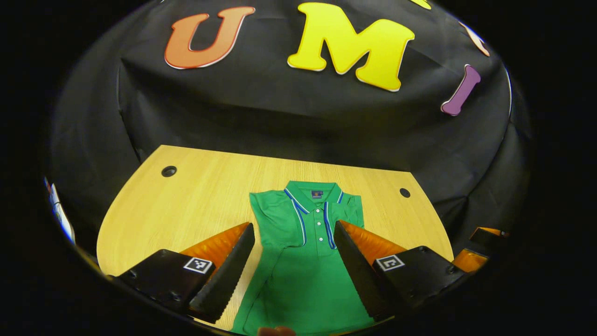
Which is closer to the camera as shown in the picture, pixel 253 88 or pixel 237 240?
pixel 237 240

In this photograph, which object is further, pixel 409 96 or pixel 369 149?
pixel 369 149

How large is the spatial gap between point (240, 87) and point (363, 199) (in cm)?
46.4

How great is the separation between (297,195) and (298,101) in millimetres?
264

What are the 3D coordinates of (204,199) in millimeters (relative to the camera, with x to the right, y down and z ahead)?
(-229, 84, 312)

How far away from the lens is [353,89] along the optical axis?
300 mm

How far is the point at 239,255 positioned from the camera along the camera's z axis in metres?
0.09

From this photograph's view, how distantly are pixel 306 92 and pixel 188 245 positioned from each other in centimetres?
47.7

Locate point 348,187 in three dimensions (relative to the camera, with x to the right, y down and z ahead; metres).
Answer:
(0.146, 0.057, 0.415)

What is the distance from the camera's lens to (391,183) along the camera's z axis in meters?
0.46

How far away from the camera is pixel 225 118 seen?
1.146ft

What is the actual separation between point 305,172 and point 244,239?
34.3 centimetres

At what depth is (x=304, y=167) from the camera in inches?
18.03

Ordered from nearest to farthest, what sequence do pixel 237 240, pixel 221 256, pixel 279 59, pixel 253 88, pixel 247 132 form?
pixel 221 256
pixel 237 240
pixel 279 59
pixel 253 88
pixel 247 132

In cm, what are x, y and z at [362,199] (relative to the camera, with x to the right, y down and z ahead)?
(17.9, 9.4, 38.2)

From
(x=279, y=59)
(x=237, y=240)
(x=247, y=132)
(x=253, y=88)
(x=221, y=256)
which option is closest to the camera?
(x=221, y=256)

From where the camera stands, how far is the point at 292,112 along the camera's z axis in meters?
0.35

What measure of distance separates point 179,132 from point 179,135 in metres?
0.01

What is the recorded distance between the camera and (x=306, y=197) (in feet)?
1.20

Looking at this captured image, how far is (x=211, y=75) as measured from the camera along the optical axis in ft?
0.84

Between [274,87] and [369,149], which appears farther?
[369,149]

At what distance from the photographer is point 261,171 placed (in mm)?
418

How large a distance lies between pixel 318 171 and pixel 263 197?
0.19 metres
